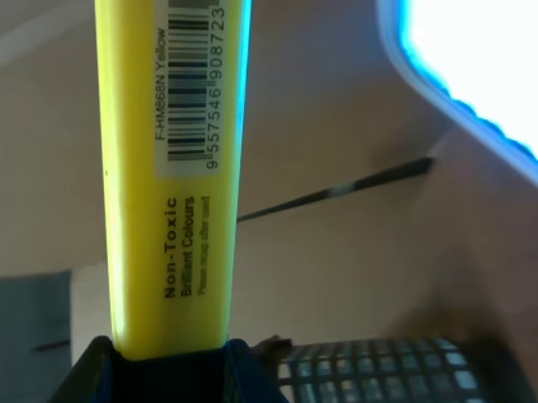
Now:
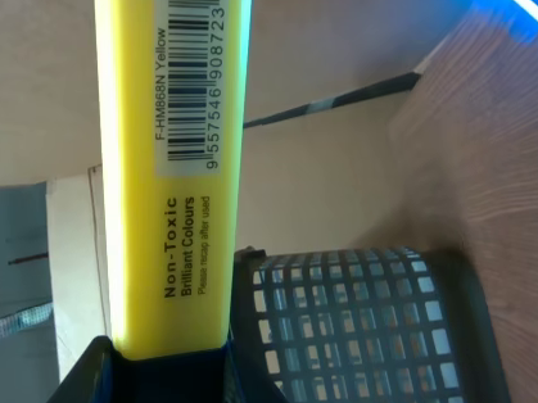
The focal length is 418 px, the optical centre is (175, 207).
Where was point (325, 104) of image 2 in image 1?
[345, 188]
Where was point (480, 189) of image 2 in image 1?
[509, 276]
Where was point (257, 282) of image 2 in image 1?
[284, 376]
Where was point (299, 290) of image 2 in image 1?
[329, 385]
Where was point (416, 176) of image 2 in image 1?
[444, 260]
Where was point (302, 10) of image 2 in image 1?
[305, 111]
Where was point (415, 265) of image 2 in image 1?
[451, 357]
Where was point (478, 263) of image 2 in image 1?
[522, 356]
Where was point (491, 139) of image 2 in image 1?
[510, 225]
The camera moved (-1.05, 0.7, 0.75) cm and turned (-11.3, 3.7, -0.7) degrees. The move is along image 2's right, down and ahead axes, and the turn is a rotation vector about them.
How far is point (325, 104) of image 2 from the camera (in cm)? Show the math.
Same point in image 1: (345, 188)
Lens distortion: small
Corrected for the turn = (345, 188) rotated by (11.3, -3.7, 0.7) degrees = (319, 107)
Parallax in x = 319 - 325 = -6 px, too small to triangulate
Estimated depth ≈ 61.8 cm
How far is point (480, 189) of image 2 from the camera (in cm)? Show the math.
Same point in image 1: (509, 276)
Lens distortion: small
Corrected for the turn = (509, 276) rotated by (11.3, -3.7, 0.7) degrees = (463, 195)
Parallax in x = 463 - 480 = -17 px
Pixels from centre = 463 - 175 = 288 px
Depth = (focal length · move right - pixels from centre · move ahead) / parallax = (418 · (-1.05) - 288 · 0.75) / (-17) = (-438.9 - 216) / (-17) = -654.9 / (-17) = 38.5 cm
